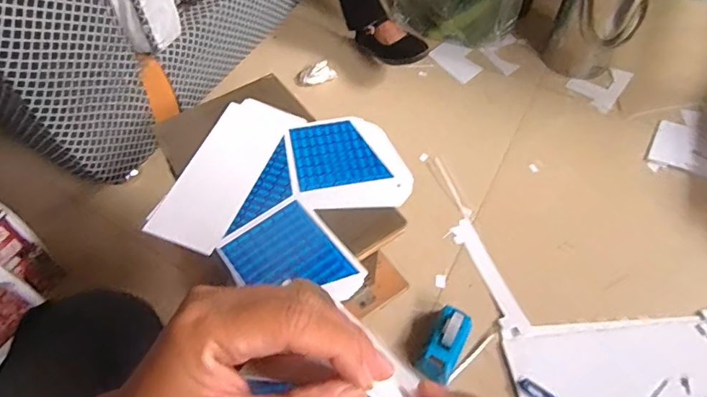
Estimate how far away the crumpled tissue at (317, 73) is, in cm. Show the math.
Edge pixels: (297, 82), (334, 69)
Actual span ≈ 9.6 cm
Apparent span = √((334 − 297)² + (82 − 69)²) = 39 px
Focal length ≈ 490 px
Distance from the camera = focal length × actual span ÷ apparent span = 490 × 9.6 ÷ 39 = 120.6 cm
